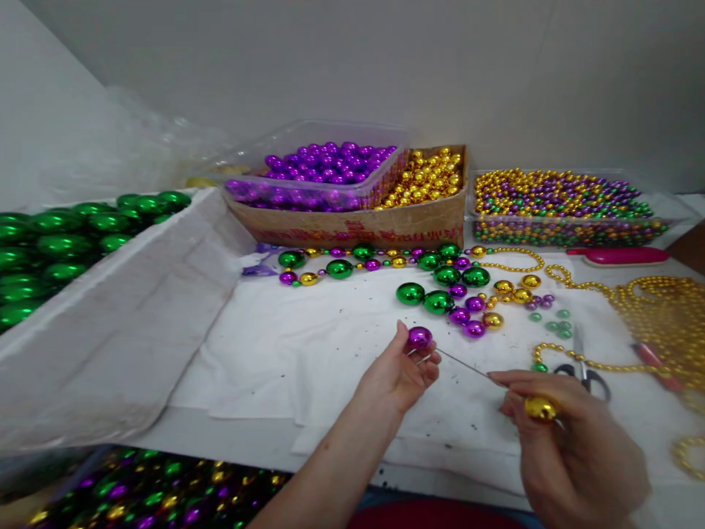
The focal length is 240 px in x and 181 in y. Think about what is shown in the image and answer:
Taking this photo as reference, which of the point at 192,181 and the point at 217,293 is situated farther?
the point at 192,181

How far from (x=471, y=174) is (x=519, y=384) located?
72.0 cm

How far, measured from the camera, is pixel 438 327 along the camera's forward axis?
39.5cm

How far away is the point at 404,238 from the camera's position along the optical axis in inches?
20.49

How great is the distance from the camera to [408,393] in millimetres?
245

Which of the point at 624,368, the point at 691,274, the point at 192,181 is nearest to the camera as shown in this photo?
the point at 624,368

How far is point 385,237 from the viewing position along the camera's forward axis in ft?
1.767

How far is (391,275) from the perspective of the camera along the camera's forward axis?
0.533 m

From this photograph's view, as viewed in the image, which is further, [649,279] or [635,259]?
[635,259]

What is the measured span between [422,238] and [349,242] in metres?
0.182

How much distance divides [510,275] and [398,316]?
26.5 centimetres

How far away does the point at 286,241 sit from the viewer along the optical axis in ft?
2.191

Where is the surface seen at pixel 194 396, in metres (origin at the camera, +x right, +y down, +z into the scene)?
(-0.222, 0.259, 0.416)

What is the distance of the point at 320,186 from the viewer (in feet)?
1.425

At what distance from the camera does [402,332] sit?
0.303m

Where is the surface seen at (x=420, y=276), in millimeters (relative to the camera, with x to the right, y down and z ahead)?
(150, 34, 506)

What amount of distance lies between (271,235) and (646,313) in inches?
31.91

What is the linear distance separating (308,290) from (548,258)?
55.2cm

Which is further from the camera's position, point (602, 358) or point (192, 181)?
point (192, 181)

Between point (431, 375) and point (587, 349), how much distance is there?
26.5cm

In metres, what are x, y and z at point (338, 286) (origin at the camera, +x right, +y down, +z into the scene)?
(-0.028, 0.065, 0.541)

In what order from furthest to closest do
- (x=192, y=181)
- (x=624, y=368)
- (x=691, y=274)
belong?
(x=192, y=181) → (x=691, y=274) → (x=624, y=368)

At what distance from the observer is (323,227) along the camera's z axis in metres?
0.542
